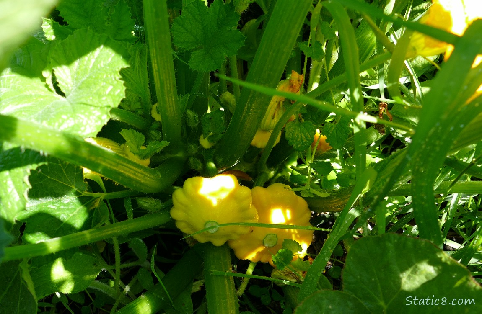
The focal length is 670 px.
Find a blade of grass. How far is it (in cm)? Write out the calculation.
Position in the image: (335, 235)
Opposite edges: (299, 301), (372, 168)
Span in pixels = √((372 - 299)² + (301 - 168)²) = 152 px
Physical span ≈ 13.5 cm
Distance from the camera = focal length × physical span / span in pixels = 670 × 13.5 / 152 = 59.5 cm
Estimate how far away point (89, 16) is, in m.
0.674
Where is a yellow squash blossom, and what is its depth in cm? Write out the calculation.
Position in the image: (276, 110)
Opposite edges: (257, 147), (296, 73)
Span in pixels = √((296 - 257)² + (147 - 73)²) = 84 px
Physical span ≈ 9.5 cm
Distance from the camera = focal length × physical span / span in pixels = 670 × 9.5 / 84 = 75.8 cm
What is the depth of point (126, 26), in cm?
66.8
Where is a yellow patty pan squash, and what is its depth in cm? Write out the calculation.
Position in the image: (213, 208)
Opposite edges: (172, 206), (256, 212)
Span in pixels = √((256 - 172)² + (212 - 206)²) = 84 px
Physical span ≈ 8.8 cm
Distance from the camera = focal length × physical span / span in pixels = 670 × 8.8 / 84 = 70.2 cm
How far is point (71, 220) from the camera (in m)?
0.660
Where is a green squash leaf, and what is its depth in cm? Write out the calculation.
Position in the image: (56, 202)
Opposite edges: (35, 243), (73, 166)
Span in pixels = √((73 - 35)² + (243 - 166)²) = 86 px
Physical span ≈ 8.5 cm
Distance from the camera = focal length × physical span / span in pixels = 670 × 8.5 / 86 = 66.2 cm
